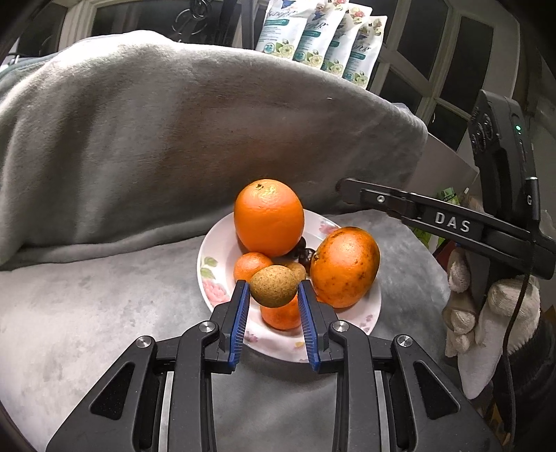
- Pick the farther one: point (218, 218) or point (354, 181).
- Point (218, 218).
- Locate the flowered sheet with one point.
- Flowered sheet not visible.
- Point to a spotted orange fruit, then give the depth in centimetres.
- (344, 266), 15.6 centimeters
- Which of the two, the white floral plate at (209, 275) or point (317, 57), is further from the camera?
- Point (317, 57).
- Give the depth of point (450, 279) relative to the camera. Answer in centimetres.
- Around 11.1 centimeters.
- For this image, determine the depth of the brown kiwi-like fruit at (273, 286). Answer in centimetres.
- Around 11.2 centimeters.
